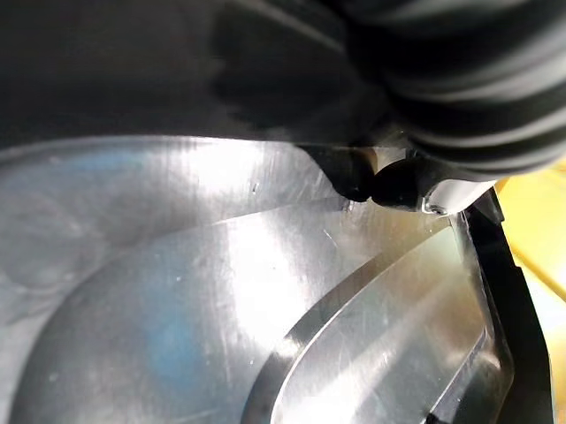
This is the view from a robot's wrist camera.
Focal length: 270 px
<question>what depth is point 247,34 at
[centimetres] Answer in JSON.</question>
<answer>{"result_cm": 4.1}</answer>
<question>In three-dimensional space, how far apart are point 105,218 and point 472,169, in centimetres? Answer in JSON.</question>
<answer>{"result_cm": 7.8}</answer>
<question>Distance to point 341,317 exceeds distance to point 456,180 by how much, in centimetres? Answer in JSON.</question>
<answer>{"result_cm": 2.1}</answer>
